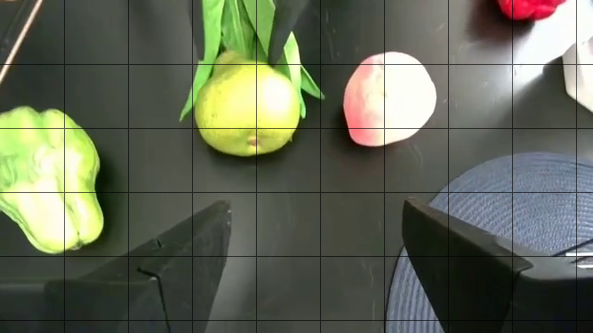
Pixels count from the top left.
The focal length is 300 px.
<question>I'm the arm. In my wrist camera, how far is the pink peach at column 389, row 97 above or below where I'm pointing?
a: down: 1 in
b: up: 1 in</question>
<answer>b</answer>
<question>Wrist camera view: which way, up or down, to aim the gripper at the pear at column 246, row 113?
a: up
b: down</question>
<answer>a</answer>
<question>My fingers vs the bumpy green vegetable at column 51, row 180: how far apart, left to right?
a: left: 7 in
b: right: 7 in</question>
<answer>a</answer>
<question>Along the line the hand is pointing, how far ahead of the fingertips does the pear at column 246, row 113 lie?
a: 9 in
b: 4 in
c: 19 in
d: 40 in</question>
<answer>b</answer>
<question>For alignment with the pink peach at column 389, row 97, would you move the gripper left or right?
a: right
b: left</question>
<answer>a</answer>
